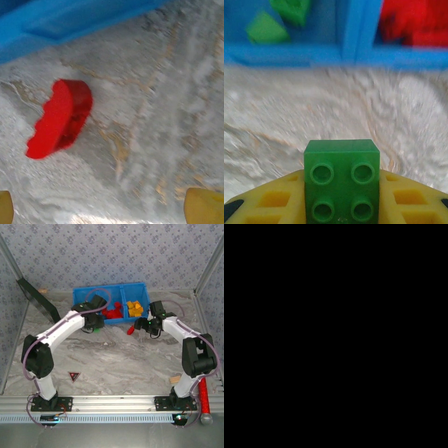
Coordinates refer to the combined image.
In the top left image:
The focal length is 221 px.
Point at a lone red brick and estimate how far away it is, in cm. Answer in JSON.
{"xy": [59, 119], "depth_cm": 14.6}
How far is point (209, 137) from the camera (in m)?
0.139
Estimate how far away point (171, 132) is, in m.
0.148
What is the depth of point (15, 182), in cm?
21.1
